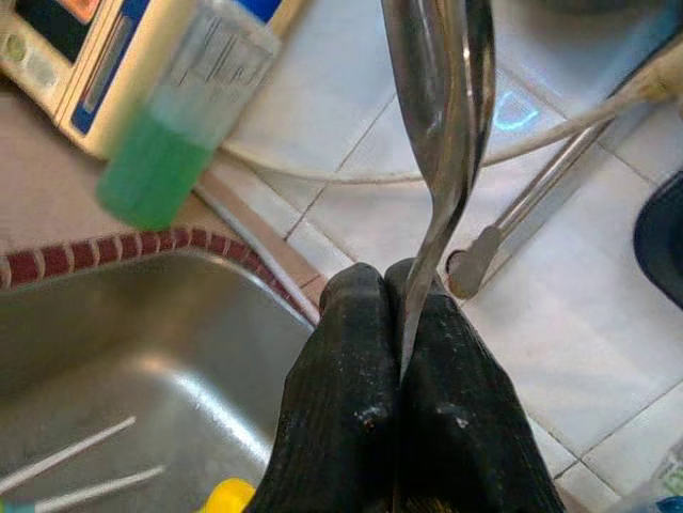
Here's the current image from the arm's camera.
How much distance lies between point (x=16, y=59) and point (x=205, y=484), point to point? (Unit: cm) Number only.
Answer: 36.9
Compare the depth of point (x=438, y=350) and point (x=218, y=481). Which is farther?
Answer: point (x=218, y=481)
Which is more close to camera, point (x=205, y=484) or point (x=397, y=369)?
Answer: point (x=397, y=369)
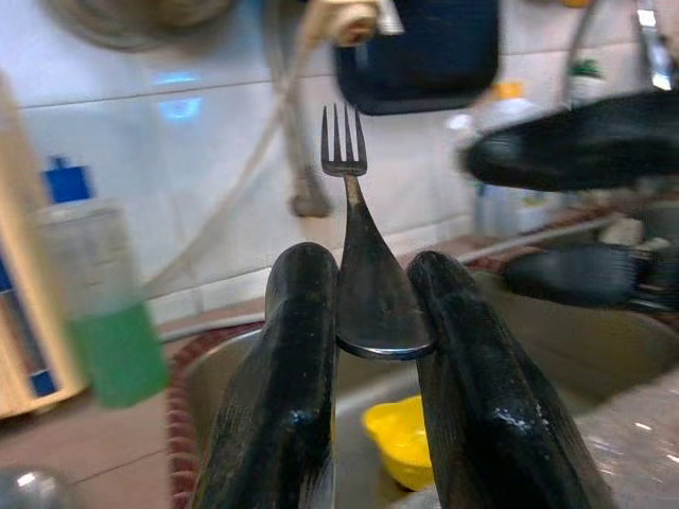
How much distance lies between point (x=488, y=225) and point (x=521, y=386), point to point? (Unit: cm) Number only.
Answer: 56.4
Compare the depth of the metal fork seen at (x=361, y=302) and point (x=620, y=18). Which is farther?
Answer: point (x=620, y=18)
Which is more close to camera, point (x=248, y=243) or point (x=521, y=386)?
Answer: point (x=521, y=386)
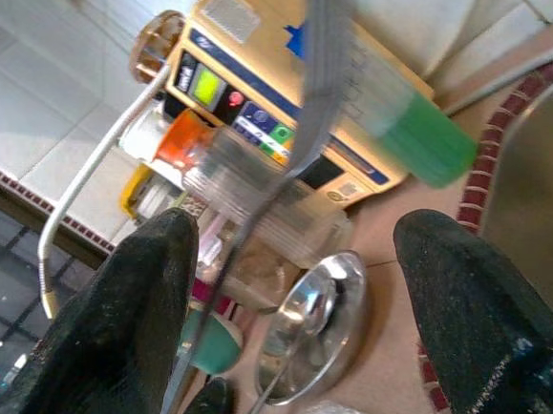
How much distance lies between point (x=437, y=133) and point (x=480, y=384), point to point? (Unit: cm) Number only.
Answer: 31.2
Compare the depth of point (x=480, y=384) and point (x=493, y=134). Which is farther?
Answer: point (x=493, y=134)
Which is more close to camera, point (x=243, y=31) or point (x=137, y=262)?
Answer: point (x=137, y=262)
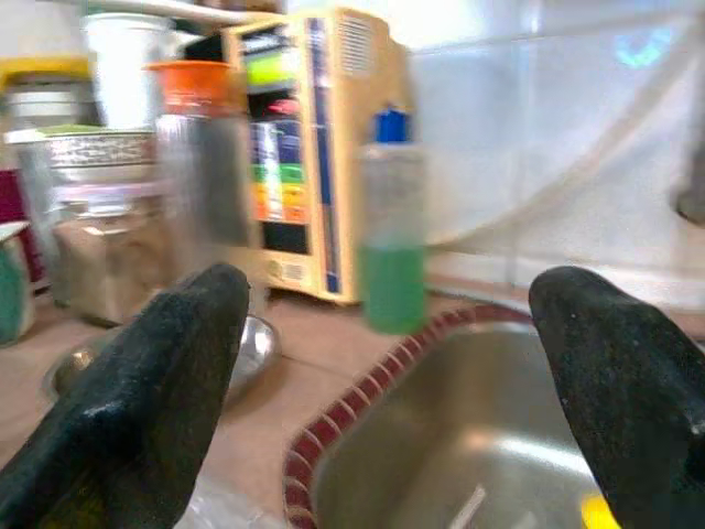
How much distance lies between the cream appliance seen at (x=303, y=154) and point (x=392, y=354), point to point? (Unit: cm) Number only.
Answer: 20.4
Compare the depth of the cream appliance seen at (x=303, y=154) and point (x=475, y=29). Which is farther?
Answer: point (x=475, y=29)
